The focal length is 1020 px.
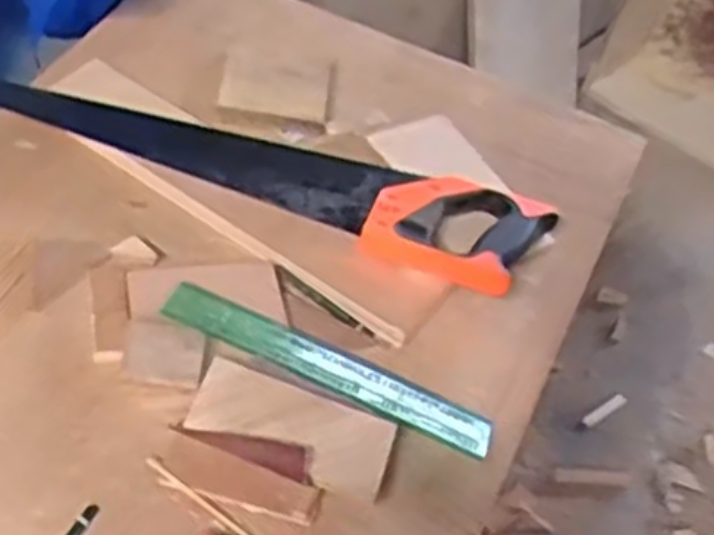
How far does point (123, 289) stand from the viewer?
0.769m

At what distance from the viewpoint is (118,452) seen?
691 mm

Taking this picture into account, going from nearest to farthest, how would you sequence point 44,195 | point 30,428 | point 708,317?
point 30,428 → point 44,195 → point 708,317

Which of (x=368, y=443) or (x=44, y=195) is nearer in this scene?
(x=368, y=443)

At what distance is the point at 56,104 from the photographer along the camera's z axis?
882 millimetres

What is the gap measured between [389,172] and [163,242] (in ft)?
0.694

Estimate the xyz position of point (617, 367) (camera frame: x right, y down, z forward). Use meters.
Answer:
(0.444, 0.172, 1.825)

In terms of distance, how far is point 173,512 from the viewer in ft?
2.200

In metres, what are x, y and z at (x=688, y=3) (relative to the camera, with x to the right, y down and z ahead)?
(0.703, -0.565, 2.297)

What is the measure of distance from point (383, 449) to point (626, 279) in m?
1.343

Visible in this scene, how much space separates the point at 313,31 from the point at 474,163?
0.221m

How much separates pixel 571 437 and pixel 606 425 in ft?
0.253

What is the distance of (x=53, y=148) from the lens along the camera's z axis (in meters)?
0.854

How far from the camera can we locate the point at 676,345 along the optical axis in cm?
188.7

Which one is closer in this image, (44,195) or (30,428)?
(30,428)

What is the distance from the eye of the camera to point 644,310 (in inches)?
75.73

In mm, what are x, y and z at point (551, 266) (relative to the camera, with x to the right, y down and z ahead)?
(161, -1, 878)

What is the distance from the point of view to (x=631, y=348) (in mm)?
1852

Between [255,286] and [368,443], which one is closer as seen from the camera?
[368,443]

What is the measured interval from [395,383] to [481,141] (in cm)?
32.3

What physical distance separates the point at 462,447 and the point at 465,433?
0.012 m

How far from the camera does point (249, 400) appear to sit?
0.705 m

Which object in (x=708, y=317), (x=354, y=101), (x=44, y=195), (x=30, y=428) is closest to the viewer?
(x=30, y=428)
